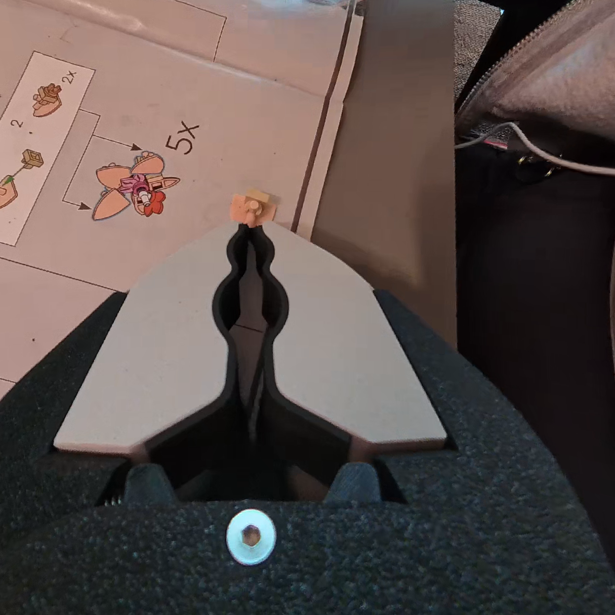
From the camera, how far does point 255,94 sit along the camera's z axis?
154 millimetres

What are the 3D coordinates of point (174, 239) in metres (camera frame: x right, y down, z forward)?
(-0.048, -0.025, 0.138)

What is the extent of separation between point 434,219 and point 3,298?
0.157 m

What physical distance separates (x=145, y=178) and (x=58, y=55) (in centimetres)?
6.2

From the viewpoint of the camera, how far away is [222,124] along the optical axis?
0.148 meters

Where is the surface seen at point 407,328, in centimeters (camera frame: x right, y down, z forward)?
(2.0, 0.3, 9.0)

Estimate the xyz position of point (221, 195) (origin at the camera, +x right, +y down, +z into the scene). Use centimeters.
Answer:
(-3.3, -4.3, 14.4)

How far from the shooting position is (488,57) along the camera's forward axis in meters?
0.392

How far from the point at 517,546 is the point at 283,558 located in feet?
0.099

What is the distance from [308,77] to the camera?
0.161 metres

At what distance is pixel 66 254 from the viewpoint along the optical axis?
0.127 meters

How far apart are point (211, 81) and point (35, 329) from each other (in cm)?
11.4

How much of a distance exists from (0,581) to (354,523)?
0.042 meters

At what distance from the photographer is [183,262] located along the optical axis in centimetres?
10.2

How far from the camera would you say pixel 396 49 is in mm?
175

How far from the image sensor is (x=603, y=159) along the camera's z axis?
0.257 metres

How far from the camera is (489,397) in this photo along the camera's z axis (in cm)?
7.8
